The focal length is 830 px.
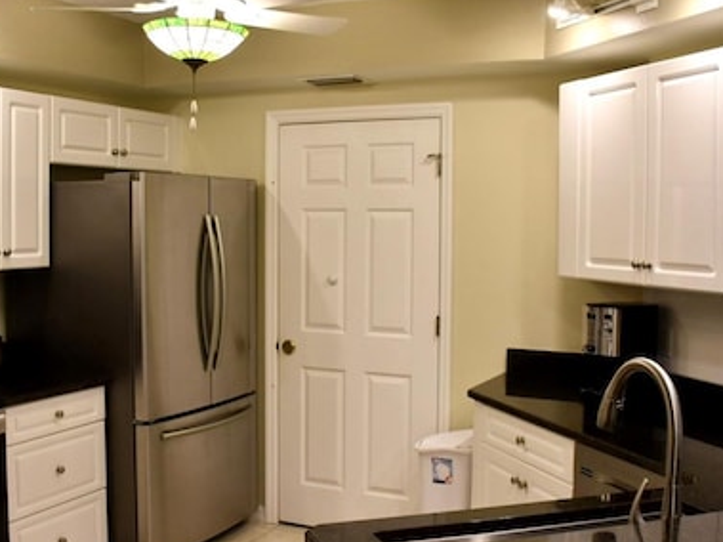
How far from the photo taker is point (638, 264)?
3.17 m

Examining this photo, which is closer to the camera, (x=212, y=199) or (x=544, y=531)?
(x=544, y=531)

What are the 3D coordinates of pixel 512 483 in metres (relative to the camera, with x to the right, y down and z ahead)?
(0.59, 0.83, 3.28)

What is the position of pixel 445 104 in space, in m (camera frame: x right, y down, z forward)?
(0.41, -0.82, 4.11)

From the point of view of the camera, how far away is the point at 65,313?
385 cm

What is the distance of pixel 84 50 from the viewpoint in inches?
158

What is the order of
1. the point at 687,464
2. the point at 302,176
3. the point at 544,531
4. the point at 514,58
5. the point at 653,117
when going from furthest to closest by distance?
the point at 302,176, the point at 514,58, the point at 653,117, the point at 687,464, the point at 544,531

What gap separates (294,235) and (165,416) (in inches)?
47.0

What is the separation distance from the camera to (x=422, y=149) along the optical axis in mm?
4156

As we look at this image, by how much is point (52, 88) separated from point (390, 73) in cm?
174

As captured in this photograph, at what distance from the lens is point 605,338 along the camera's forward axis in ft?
11.5

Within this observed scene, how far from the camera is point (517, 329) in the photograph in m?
4.01

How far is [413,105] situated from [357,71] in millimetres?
341

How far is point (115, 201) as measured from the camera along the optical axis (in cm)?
372

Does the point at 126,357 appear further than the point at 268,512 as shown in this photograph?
No

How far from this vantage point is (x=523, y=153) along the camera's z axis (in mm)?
3969

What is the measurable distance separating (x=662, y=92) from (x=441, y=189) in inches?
51.9

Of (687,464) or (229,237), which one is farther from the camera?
(229,237)

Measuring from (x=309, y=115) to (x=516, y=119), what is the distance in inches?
42.3

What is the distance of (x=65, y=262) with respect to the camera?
3.84 meters

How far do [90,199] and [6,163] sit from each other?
1.27 feet

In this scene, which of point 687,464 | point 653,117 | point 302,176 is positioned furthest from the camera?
point 302,176

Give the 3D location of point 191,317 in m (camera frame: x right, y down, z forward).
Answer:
(-0.81, 0.22, 3.94)
